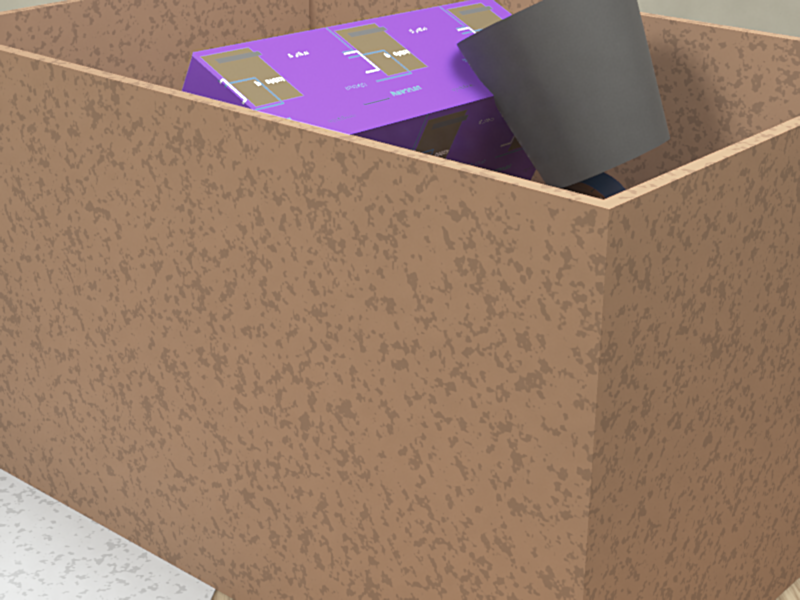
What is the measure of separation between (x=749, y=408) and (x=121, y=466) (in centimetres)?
28.1

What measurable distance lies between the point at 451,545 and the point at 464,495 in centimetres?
2.4

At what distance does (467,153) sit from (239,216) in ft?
0.50

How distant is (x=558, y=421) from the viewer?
1.544 feet

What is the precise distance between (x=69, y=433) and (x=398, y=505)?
20.8 centimetres

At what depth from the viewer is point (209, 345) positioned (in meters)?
0.58

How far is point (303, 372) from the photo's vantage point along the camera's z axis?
1.801 ft

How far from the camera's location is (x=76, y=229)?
0.62 metres

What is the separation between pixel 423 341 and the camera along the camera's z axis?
1.644 ft

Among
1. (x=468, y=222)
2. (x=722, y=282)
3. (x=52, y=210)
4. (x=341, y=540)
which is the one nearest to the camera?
(x=468, y=222)

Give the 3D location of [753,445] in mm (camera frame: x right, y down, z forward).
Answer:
(139, 57, 564)

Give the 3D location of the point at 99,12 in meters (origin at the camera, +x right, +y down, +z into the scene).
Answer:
(-0.153, -0.146, 0.732)

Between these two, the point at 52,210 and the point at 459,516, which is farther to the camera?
the point at 52,210

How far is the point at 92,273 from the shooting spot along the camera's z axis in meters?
0.62

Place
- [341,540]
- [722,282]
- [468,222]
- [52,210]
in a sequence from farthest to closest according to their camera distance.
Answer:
[52,210] > [341,540] > [722,282] > [468,222]

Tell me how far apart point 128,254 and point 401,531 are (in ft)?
0.55

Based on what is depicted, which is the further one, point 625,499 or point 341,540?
point 341,540

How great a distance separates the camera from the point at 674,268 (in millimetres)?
475

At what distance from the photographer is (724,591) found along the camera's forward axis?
0.58 metres

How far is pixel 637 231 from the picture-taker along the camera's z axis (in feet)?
1.47

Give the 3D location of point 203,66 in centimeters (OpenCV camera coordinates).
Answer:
(-7.9, -9.4, 57.9)

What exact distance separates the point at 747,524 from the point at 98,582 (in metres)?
0.28
